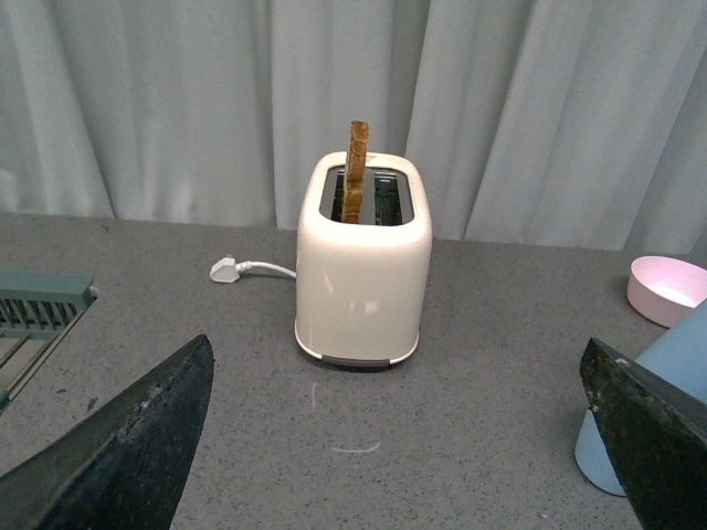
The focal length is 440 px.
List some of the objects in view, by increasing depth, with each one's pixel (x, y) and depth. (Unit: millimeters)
- light blue cup: [678, 357], 299 mm
- white toaster: [360, 288], 407 mm
- green plastic crate: [37, 309], 554 mm
- pink bowl: [664, 290], 608 mm

